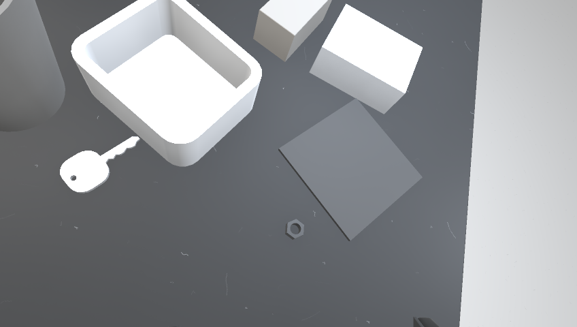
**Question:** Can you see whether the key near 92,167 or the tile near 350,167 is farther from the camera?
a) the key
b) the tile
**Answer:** b

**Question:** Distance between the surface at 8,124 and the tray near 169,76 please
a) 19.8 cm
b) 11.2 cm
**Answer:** b

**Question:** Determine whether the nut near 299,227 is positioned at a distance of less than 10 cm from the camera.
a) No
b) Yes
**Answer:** a

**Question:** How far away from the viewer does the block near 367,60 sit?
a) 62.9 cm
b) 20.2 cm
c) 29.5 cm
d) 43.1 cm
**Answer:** c

